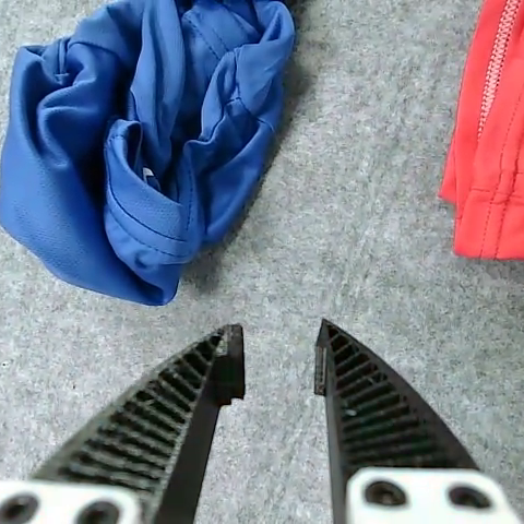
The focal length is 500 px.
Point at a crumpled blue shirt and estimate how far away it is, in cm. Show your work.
Pixel: (141, 143)
Edges: (8, 114), (265, 162)
Apparent size = √((265 − 8)² + (162 − 114)²) = 261 px
Real size ≈ 12.2 cm
Depth = focal length × real size ÷ apparent size = 500 × 12.2 ÷ 261 = 23.4 cm
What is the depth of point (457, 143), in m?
0.23
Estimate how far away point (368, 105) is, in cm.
25.7
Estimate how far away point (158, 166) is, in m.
0.24
